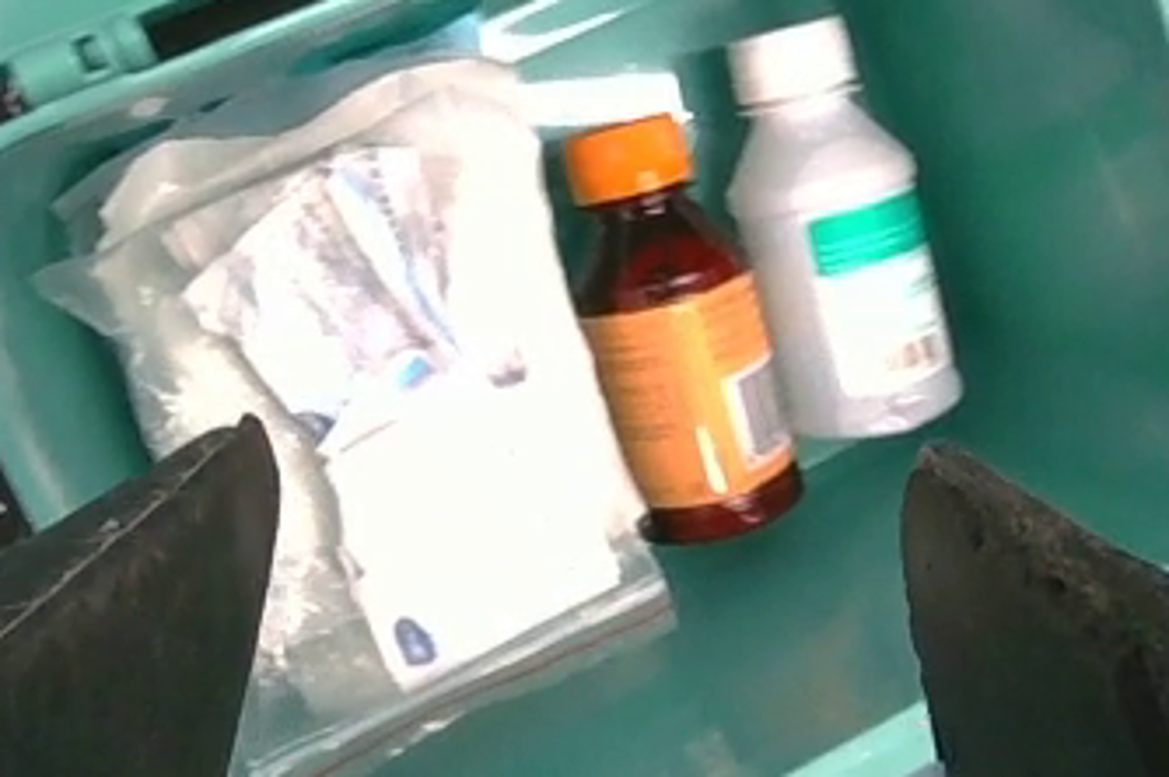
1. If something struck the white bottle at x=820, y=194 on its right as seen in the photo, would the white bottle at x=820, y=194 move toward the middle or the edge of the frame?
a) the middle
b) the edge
a
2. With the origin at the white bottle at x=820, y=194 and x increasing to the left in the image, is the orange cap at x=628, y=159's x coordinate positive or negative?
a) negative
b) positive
b
